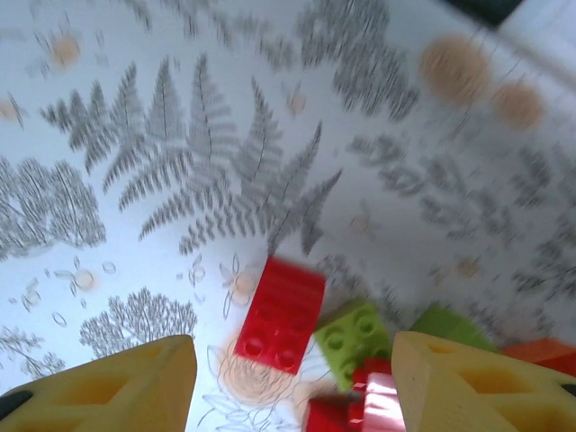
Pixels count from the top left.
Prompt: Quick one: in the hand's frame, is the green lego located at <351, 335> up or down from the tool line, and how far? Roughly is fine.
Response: The up/down offset of the green lego located at <351, 335> from the tool axis, in the end effector's frame, is 5 centimetres down.

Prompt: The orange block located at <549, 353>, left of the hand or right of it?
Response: Confirmed: right.

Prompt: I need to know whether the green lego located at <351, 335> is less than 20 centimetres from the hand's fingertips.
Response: yes

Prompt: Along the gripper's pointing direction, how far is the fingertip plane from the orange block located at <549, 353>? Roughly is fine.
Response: The orange block located at <549, 353> is 6 centimetres ahead.

